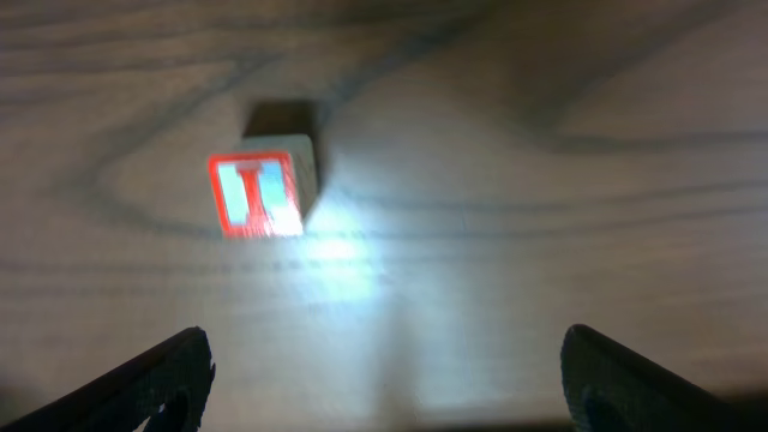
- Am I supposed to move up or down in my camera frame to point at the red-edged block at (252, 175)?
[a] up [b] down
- a
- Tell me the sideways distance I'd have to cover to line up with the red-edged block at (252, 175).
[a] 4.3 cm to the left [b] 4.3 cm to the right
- a
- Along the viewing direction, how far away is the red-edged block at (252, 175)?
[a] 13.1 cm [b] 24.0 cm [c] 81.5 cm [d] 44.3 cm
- a
